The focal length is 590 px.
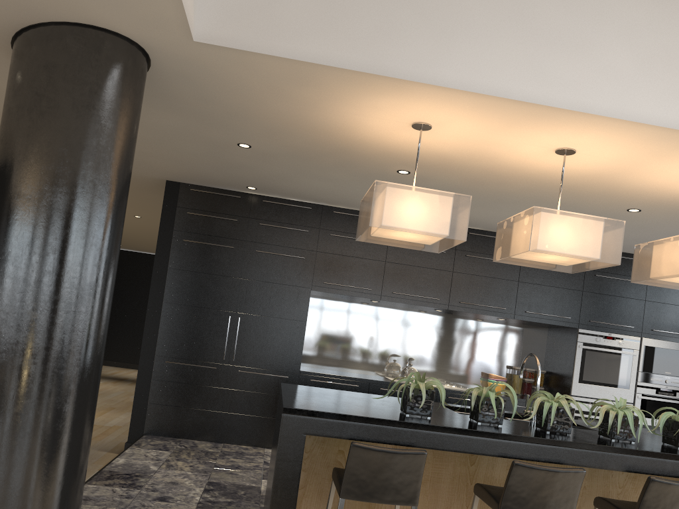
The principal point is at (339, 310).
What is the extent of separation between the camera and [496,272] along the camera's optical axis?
6.13 metres

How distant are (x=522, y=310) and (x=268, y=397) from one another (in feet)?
9.15

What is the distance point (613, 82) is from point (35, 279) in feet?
9.92

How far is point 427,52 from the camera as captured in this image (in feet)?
9.55

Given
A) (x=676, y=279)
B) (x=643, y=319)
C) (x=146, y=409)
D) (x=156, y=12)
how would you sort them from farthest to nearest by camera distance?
(x=643, y=319)
(x=146, y=409)
(x=676, y=279)
(x=156, y=12)

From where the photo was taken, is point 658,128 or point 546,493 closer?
point 546,493

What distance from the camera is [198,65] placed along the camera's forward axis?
3051 millimetres

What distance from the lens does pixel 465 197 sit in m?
3.21

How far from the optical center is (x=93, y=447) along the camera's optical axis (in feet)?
19.2

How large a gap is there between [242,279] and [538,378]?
326 centimetres

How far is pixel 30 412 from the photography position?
106 inches

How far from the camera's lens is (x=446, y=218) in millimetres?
3193

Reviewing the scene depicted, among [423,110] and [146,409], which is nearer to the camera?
[423,110]

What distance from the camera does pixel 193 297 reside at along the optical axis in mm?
5787

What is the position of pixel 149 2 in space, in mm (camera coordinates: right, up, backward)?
(-810, 1312, -2496)

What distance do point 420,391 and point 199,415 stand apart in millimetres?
3282

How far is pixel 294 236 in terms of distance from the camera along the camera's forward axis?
5909 millimetres

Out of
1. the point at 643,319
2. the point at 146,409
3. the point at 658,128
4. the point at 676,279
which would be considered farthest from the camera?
the point at 643,319

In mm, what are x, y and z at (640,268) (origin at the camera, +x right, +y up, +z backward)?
(1950, 276, -3796)

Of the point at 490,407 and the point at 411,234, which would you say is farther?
the point at 411,234

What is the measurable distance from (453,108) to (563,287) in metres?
3.62

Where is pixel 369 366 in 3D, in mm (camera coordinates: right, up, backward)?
(343, -633, -6656)

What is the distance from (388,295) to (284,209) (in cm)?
137
